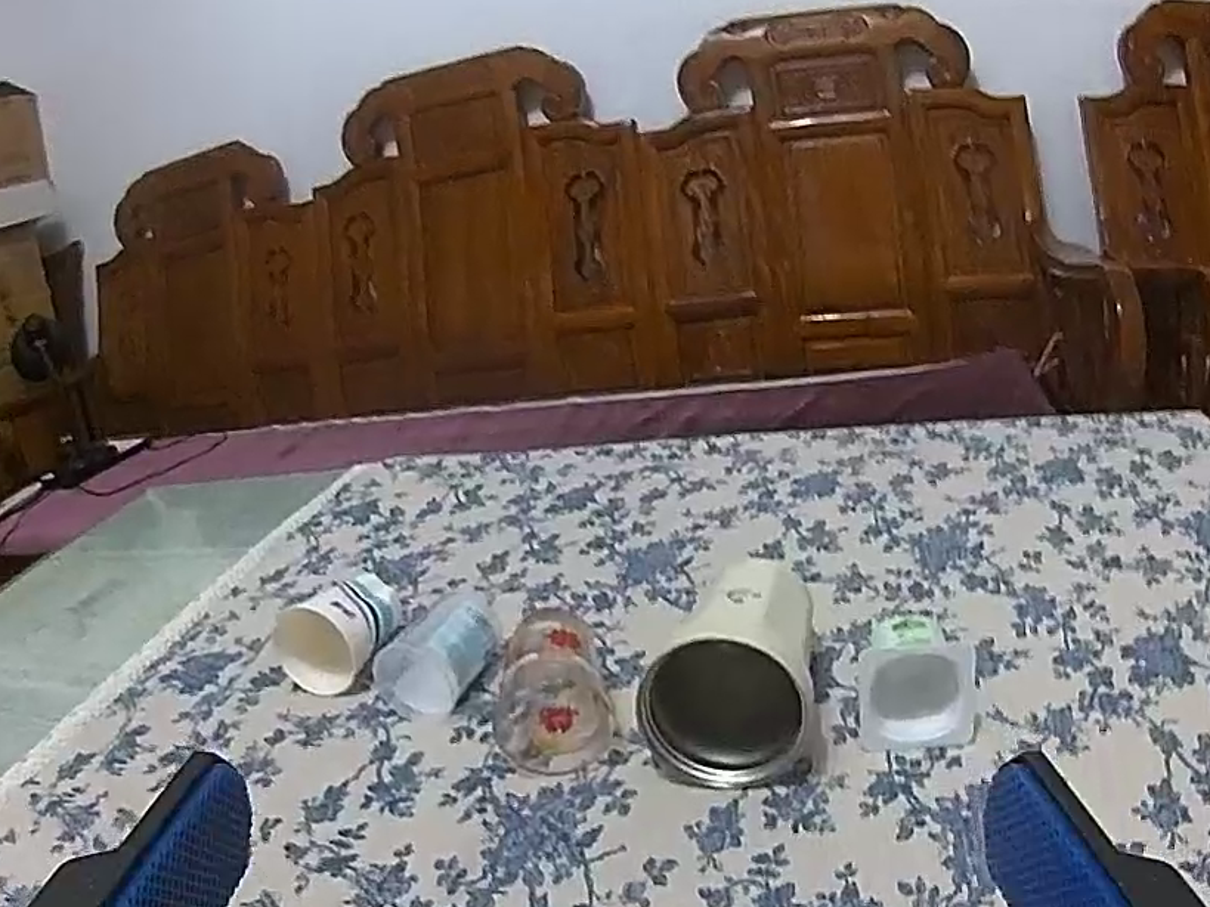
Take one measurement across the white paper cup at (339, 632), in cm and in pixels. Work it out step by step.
Physical span ≈ 6.3 cm
Edges: (316, 593), (361, 671)
Span in pixels = sqrt((361 - 316)^2 + (671 - 593)^2) = 90 px
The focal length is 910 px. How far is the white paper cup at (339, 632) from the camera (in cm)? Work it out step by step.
Depth = focal length * physical span / span in pixels = 910 * 6.3 / 90 = 63.7 cm
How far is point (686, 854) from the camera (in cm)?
42.7
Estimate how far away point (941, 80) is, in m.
1.392
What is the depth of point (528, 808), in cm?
48.0
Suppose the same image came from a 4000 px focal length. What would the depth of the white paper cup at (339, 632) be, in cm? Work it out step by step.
Depth = focal length * physical span / span in pixels = 4000 * 6.3 / 90 = 280.0 cm
